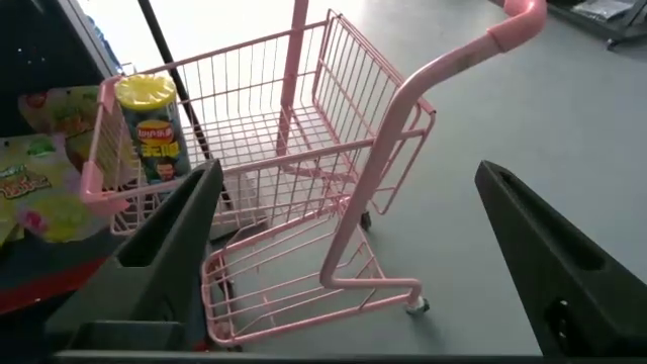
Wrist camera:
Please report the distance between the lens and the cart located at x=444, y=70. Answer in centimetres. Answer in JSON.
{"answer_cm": 36.5}
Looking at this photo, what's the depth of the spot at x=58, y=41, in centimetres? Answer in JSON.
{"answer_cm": 58.9}
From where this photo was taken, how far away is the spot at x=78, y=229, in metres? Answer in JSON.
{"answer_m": 0.597}
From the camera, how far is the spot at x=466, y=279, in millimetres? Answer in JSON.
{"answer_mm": 1105}
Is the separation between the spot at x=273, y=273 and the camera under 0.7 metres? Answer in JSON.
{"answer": false}
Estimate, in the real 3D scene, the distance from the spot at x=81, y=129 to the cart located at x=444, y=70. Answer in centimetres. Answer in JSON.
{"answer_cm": 64.6}
